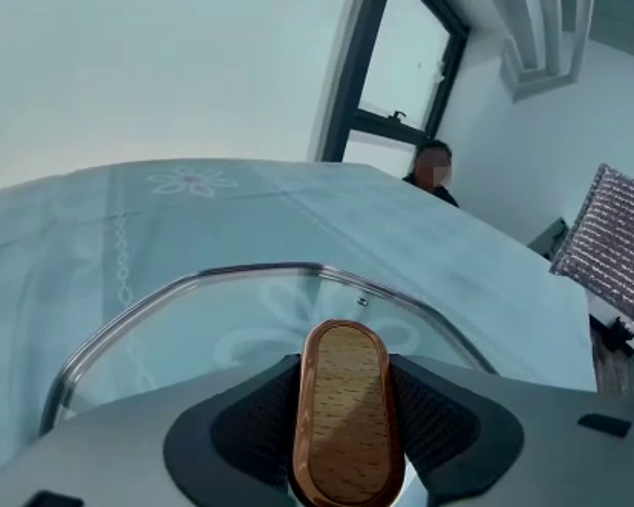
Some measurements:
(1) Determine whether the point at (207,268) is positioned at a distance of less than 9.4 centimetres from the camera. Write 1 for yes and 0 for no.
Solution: 0
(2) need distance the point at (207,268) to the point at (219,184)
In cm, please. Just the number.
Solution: 23
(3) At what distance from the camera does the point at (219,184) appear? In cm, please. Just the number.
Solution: 39
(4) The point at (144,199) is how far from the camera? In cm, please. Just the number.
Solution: 30
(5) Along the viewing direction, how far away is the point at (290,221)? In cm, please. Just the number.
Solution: 32
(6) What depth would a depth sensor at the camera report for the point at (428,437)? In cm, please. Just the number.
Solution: 6
